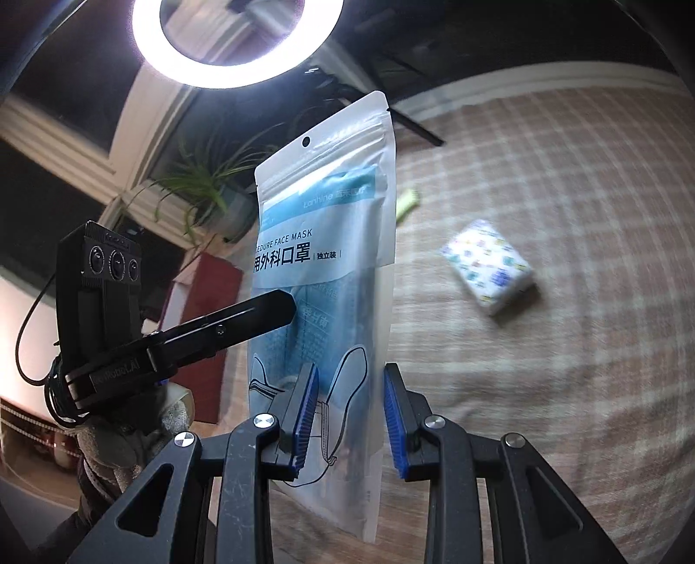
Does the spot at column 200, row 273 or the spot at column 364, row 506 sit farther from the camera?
The spot at column 200, row 273.
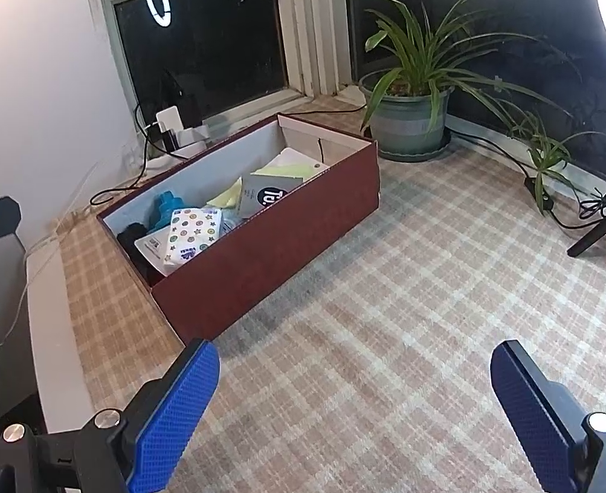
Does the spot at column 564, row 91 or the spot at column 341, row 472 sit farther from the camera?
The spot at column 564, row 91.
